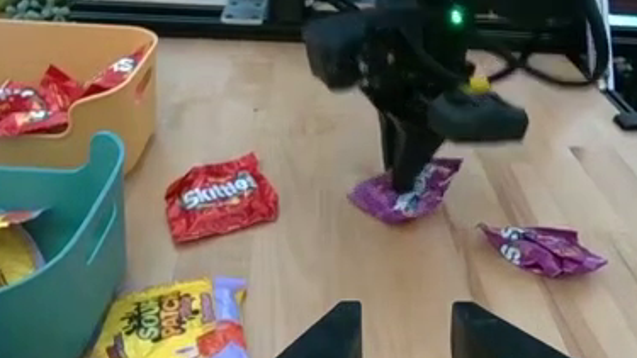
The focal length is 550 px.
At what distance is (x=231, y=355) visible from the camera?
0.281 meters

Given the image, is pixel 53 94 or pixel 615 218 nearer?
pixel 615 218

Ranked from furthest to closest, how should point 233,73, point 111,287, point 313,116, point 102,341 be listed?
1. point 233,73
2. point 313,116
3. point 111,287
4. point 102,341

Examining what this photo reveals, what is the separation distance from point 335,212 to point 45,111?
0.213m

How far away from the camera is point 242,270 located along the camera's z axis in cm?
35.6

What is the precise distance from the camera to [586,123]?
1.820ft

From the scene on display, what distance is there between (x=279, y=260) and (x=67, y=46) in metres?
0.281

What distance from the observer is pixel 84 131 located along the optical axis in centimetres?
38.6

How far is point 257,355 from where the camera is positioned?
298 millimetres

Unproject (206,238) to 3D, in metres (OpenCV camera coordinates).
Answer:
(-0.076, 0.041, 0.382)

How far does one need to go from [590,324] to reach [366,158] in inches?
8.99

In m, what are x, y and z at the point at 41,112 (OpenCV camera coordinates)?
(-0.188, -0.044, 0.398)

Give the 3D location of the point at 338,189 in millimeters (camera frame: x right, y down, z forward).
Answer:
(17, 9, 437)

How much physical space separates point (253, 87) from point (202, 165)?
191 millimetres

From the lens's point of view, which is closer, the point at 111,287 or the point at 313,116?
the point at 111,287

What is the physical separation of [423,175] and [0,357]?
0.966 feet

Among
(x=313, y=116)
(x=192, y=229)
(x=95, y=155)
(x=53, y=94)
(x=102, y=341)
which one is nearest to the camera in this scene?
(x=102, y=341)

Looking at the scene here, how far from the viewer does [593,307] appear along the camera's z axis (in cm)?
33.1

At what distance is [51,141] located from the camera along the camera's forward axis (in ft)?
1.262

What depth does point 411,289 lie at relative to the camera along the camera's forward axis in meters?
0.342

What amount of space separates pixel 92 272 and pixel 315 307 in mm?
124

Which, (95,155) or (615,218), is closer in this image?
(95,155)

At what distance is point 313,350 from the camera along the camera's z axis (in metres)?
0.079
